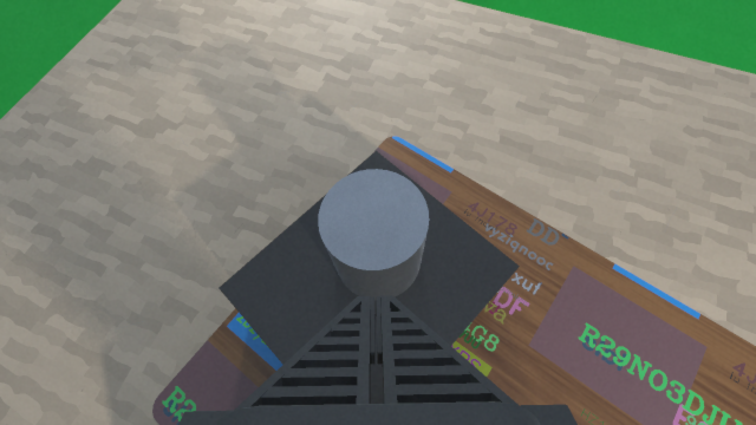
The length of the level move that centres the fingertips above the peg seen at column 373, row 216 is 47 millimeters.
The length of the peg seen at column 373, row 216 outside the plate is 63 millimeters.
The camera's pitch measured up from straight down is 25°.
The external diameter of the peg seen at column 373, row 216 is 53 millimeters.
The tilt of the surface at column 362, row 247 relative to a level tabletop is 0°.
